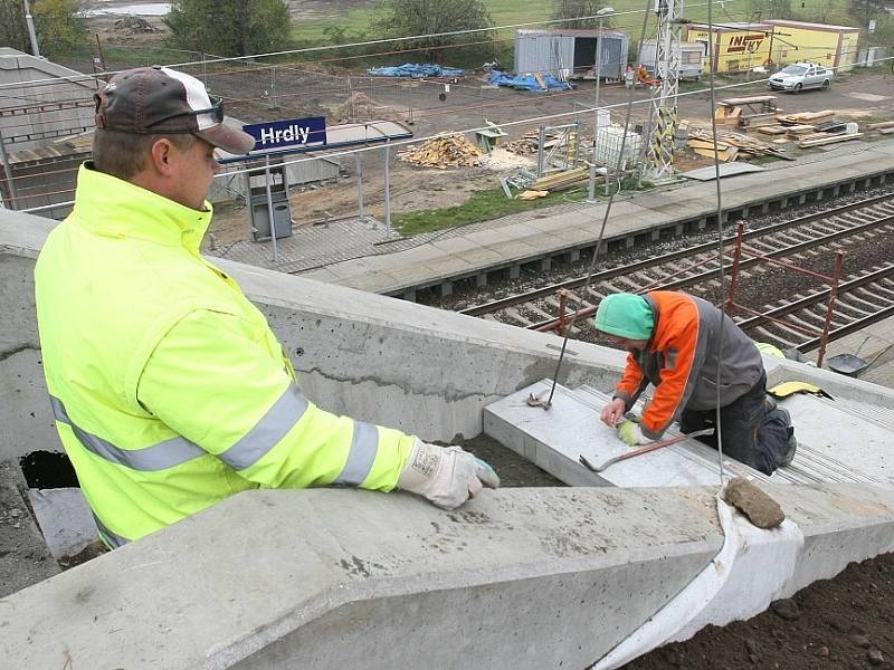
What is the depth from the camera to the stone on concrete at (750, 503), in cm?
356.4
